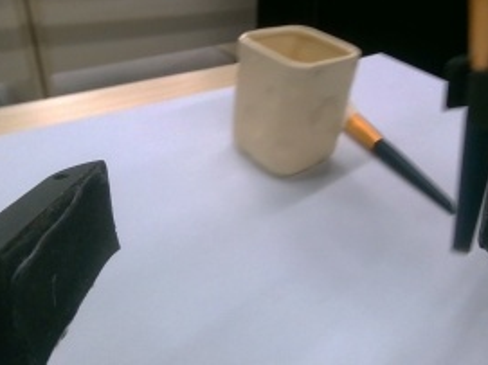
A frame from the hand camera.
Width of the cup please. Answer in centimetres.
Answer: 9.4 centimetres or so.
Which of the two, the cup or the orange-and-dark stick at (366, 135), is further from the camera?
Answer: The orange-and-dark stick is further away.
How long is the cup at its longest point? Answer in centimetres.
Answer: Looks like 13.7 centimetres.
